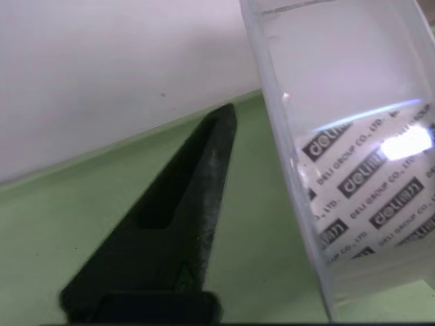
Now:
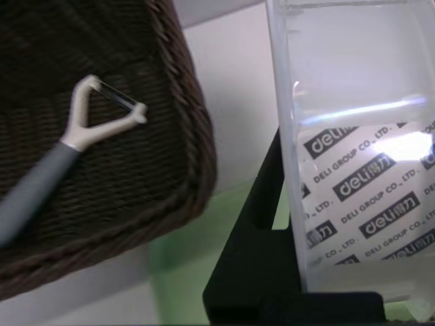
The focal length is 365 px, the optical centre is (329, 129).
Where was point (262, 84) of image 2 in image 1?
[67, 8]
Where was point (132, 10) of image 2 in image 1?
out of view
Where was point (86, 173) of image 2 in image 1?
out of view
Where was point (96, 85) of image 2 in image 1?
out of view
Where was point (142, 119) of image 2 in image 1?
out of view
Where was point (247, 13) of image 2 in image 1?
out of view
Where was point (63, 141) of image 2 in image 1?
out of view
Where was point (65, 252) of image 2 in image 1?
out of view
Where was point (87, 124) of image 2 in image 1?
out of view
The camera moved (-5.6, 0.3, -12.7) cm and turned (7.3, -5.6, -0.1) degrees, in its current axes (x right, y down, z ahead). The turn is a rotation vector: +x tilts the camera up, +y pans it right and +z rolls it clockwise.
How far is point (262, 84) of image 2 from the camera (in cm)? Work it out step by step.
Same point in image 1: (67, 8)
Lens distortion: small
With the camera's turn undone = (67, 8) rotated by (-7.3, 5.6, 0.1) degrees = (125, 63)
Shift in x = 125 - 262 = -137 px
Pixels from centre = 125 - 329 = -204 px
Depth = (focal length * move right - pixels from centre * move ahead) / shift = (365 * (-5.6) - (-204) * (-12.7)) / (-137) = (-2044 - 2590.8) / (-137) = -4634.8 / (-137) = 33.8 cm
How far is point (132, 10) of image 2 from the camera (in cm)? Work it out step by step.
Same point in image 1: out of view, so can't triangulate
Depth by eye ≈ 28.3 cm
